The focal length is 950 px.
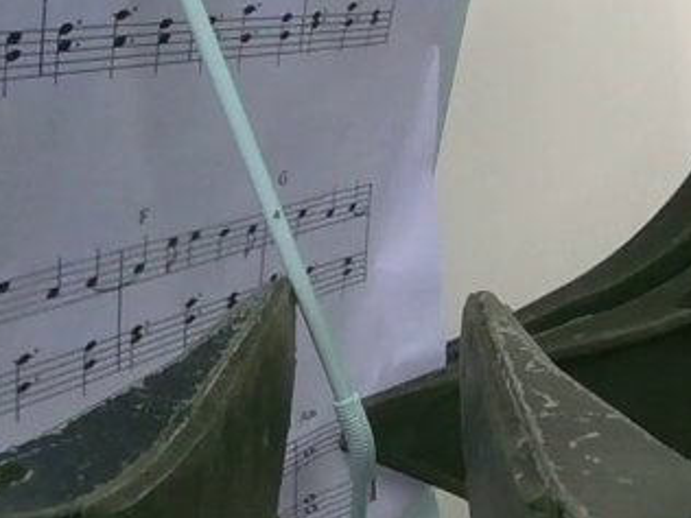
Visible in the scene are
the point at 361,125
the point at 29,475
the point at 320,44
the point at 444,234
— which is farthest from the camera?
the point at 444,234

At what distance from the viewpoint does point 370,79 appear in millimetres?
185

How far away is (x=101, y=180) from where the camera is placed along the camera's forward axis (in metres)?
0.139

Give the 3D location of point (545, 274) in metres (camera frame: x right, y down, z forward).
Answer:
(0.163, 0.012, 0.756)

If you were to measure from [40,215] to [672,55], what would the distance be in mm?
597

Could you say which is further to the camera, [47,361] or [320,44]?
[320,44]

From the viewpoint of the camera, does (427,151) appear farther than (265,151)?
Yes

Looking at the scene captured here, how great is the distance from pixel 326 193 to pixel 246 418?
91mm

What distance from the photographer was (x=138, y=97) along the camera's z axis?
13.8 centimetres

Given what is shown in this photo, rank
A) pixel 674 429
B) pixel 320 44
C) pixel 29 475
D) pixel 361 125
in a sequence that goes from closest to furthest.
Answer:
pixel 29 475
pixel 320 44
pixel 361 125
pixel 674 429

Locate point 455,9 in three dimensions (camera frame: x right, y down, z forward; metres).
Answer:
(0.024, -0.055, 0.204)

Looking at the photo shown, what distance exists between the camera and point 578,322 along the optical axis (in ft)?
0.692

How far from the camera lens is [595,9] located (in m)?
0.668

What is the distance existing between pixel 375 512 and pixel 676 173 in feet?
1.700

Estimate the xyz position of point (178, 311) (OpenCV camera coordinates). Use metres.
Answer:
(-0.028, 0.009, 0.166)

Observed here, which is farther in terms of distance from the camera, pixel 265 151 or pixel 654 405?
pixel 654 405

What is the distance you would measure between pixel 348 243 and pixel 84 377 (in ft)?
0.220

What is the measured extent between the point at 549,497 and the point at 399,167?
14.0cm

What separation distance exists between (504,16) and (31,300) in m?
0.628

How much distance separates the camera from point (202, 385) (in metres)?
0.102

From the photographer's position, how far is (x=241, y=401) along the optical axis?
0.102 meters

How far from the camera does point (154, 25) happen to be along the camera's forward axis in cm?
13.5

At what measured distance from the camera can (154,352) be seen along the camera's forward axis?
16.6 cm
